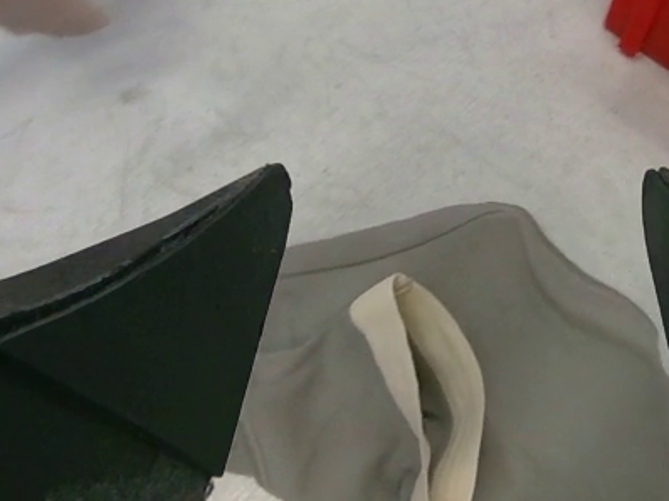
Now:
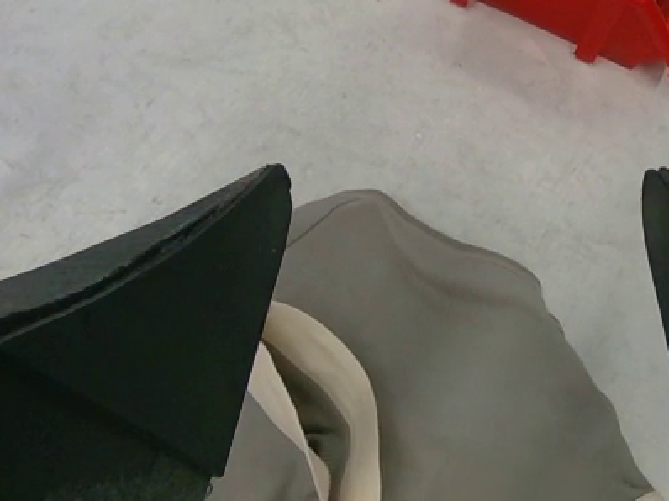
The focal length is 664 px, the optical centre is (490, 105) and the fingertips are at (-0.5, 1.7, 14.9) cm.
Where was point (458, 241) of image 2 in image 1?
[586, 273]
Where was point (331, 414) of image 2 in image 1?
[439, 401]
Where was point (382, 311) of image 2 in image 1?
[503, 320]
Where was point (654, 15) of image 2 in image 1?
out of view
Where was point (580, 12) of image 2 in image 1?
out of view
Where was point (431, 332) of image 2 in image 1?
[545, 350]
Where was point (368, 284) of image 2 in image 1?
[496, 292]
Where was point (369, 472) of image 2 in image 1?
[466, 466]
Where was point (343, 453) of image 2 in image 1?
[443, 441]
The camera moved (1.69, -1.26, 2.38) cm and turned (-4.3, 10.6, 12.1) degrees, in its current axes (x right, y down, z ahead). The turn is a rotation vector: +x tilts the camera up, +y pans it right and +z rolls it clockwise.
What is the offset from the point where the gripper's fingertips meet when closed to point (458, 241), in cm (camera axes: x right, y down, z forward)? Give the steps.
Same point in image 1: (586, 273)
Lens distortion: small
Corrected for the turn = (586, 273) rotated by (4.3, -10.6, -12.1) degrees = (490, 209)
Shift in x = 490 - 458 = 32 px
Pixels from centre = 490 - 490 = 0 px
Depth = (focal length * move right - pixels from centre * move ahead) / shift = (664 * 1.69 - 0 * 2.38) / 32 = (1122.16 - 0) / 32 = 1122.16 / 32 = 35.1 cm
Right of the camera = (x - centre x) * depth / focal length = (458 - 490) * 35.1 / 664 = -1.7 cm
Down from the camera = (y - centre y) * depth / focal length = (241 - 105) * 35.1 / 664 = 7.2 cm
Offset = (right, down, depth) - fingertips = (-1.7, 7.2, 35.1) - (-0.5, 1.7, 14.9) = (-1.2, 5.5, 20.2) cm
Would closing now pinch that exact spot? no
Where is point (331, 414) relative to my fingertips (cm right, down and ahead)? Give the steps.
Same point in image 1: (439, 401)
Lens distortion: small
Corrected for the turn = (439, 401) rotated by (4.3, -10.6, -12.1) degrees = (375, 366)
Shift in y = 366 - 414 = -48 px
Pixels from centre = 366 - 105 = 261 px
Depth = (focal length * move down - pixels from centre * move ahead) / shift = (664 * (-1.26) - 261 * 2.38) / (-48) = (-836.64 - 621.18) / (-48) = -1457.82 / (-48) = 30.4 cm
Right of the camera ≈ -7.3 cm
Down from the camera ≈ 14.3 cm
Offset = (right, down, depth) - fingertips = (-7.3, 14.3, 30.4) - (-0.5, 1.7, 14.9) = (-6.8, 12.6, 15.5) cm
Would closing now pinch that exact spot? no
